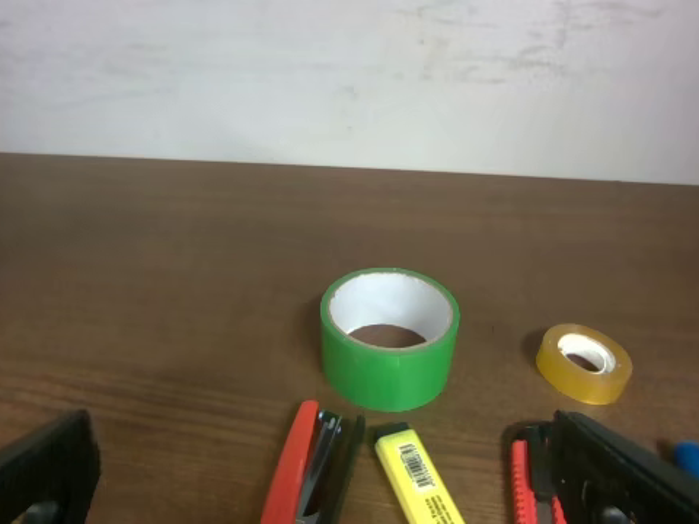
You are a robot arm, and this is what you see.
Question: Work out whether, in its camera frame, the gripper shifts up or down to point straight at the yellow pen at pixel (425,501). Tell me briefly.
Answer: Down, in the image.

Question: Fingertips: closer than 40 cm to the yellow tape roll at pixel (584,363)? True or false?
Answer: True.

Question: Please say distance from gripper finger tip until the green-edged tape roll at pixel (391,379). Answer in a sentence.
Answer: Distance is 19.2 cm.

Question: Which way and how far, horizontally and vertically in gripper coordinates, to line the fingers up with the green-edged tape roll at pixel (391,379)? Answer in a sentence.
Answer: You'd move 3.7 cm right and 10.9 cm down.

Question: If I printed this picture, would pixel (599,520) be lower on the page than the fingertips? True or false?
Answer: True.

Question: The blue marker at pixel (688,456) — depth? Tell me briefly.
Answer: About 25.3 cm from the camera.

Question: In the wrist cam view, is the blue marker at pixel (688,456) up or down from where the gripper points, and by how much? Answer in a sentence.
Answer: You need 13.0 cm down.

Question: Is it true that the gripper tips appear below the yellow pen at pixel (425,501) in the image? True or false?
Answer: False.

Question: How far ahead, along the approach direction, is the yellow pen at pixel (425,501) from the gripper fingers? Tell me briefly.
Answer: Around 9.0 cm forward.

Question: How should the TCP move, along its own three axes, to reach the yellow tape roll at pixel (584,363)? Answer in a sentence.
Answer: It's 17.5 cm right, 12.6 cm down and 19.2 cm forward in the gripper's frame.

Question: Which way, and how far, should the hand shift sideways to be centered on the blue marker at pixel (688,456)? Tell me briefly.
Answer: 19.5 cm right, approximately.

